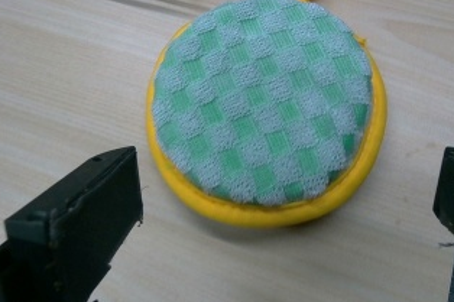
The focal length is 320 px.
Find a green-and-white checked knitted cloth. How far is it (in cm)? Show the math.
Position in the image: (260, 106)
Opposite edges: (161, 65), (361, 132)
Span in the image = √((361 - 161)² + (132 - 65)²) = 211 px
Actual span ≈ 9.7 cm
Distance = focal length × actual span / span in the image = 320 × 9.7 / 211 = 14.7 cm
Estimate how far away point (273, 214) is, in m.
0.136
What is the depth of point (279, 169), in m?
0.132
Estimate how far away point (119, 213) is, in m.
0.079
